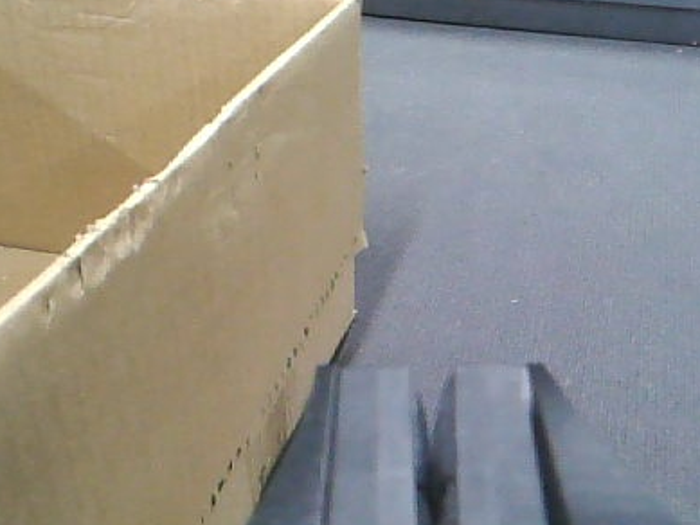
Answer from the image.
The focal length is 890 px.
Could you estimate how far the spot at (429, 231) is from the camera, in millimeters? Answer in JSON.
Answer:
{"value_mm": 628}
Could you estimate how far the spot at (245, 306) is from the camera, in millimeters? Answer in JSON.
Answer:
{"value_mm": 337}
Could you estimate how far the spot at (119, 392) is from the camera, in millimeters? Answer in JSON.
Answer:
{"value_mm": 252}
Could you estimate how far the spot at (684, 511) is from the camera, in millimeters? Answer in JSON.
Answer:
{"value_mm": 400}
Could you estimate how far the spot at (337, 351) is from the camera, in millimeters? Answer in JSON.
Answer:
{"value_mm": 501}
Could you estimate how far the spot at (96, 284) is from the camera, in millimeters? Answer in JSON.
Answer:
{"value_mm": 228}
